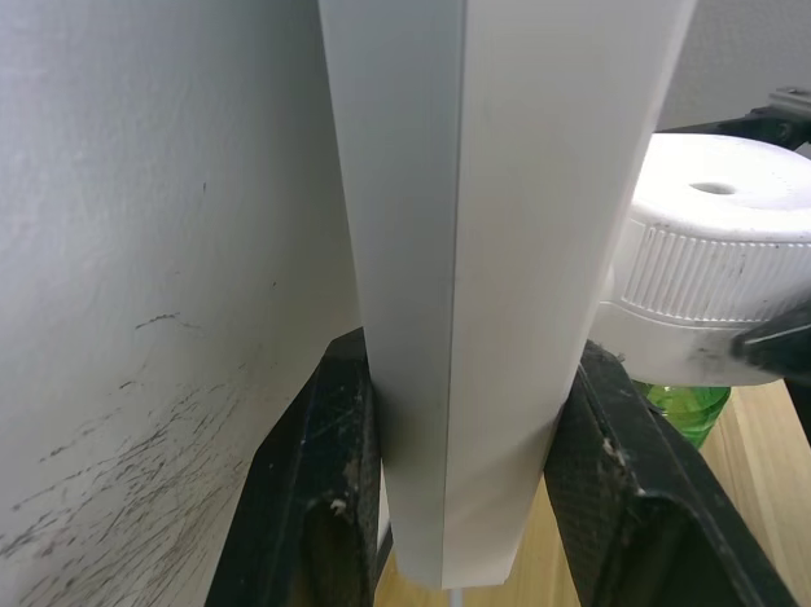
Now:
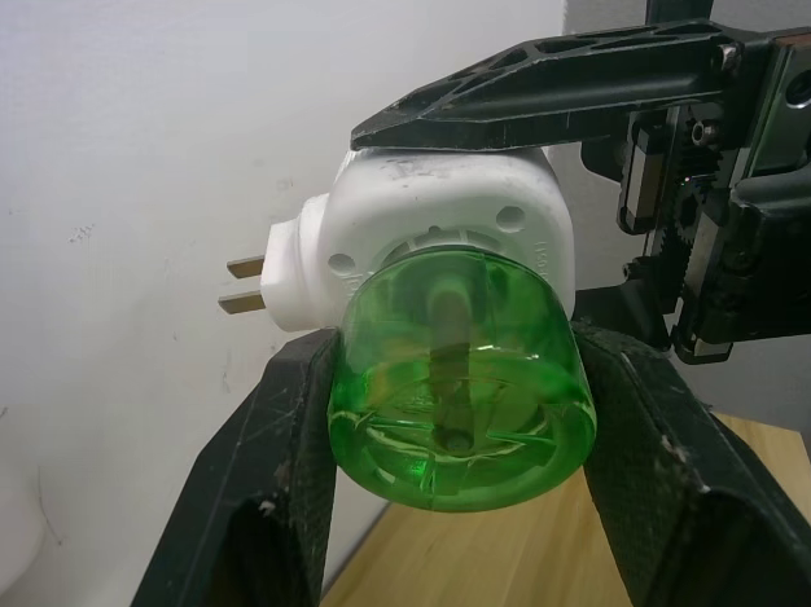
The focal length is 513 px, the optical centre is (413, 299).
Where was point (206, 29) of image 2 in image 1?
out of view
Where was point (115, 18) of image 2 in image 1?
out of view
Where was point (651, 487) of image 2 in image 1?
on the gripper
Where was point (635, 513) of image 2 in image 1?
on the gripper
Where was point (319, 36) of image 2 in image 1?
out of view
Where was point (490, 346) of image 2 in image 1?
out of view
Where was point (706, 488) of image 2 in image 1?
on the gripper
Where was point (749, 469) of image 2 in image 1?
on the gripper
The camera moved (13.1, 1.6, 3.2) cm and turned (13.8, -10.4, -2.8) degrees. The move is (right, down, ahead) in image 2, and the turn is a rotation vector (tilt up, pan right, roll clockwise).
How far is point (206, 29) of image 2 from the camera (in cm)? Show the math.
Match in image 1: out of view, so can't triangulate
Depth by eye ≈ 25.4 cm
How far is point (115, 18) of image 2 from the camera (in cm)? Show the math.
Match in image 1: out of view, so can't triangulate
Depth by eye ≈ 21.3 cm
